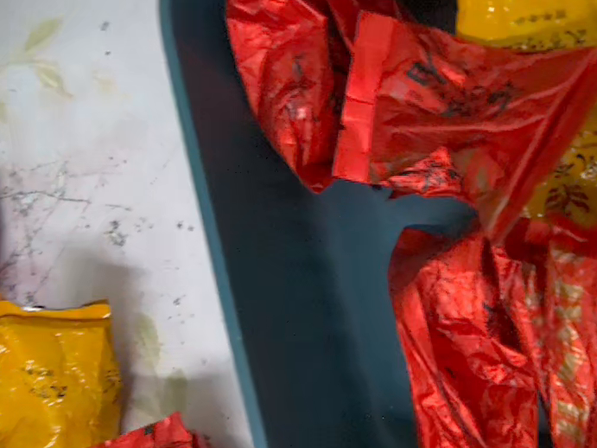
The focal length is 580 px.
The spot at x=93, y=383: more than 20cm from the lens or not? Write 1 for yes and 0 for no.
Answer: 1
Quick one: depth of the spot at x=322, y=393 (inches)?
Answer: 9in
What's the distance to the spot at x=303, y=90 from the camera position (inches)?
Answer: 8in
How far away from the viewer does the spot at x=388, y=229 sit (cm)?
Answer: 24cm
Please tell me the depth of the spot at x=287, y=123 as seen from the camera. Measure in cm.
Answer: 21cm
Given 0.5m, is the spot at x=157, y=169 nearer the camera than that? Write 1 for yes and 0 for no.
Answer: 1
